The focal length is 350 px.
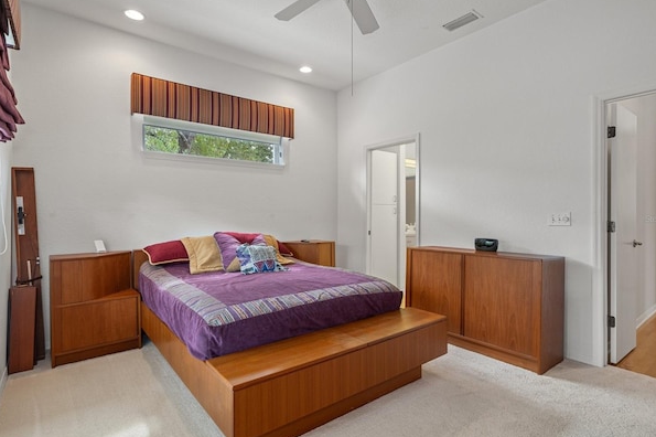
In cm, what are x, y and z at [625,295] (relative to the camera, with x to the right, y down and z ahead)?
(245, 63, 283)

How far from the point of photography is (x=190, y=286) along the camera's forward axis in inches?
103

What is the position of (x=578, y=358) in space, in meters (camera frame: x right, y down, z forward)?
(2.04, 1.13, 2.80)

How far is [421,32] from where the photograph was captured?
344 cm

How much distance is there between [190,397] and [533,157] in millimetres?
3292

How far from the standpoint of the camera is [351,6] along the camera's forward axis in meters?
2.54

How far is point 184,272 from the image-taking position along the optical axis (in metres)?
3.21

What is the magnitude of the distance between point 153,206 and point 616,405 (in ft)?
13.5

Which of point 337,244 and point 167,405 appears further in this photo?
point 337,244

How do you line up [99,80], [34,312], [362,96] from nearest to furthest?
1. [34,312]
2. [99,80]
3. [362,96]

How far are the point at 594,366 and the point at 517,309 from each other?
74cm

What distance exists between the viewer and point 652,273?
3.34 meters

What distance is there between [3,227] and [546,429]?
3.73 meters

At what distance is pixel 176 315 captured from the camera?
225 cm

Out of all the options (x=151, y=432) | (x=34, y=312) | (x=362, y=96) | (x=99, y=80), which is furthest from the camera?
(x=362, y=96)

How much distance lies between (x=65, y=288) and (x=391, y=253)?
3758 millimetres

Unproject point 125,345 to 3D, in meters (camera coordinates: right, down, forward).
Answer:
(-1.78, 1.12, 3.08)

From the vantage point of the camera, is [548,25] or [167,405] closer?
[167,405]

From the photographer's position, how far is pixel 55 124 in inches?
124

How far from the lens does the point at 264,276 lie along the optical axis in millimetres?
2966

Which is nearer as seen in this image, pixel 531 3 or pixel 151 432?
pixel 151 432

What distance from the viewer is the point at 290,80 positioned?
470cm

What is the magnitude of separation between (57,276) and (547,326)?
12.6ft
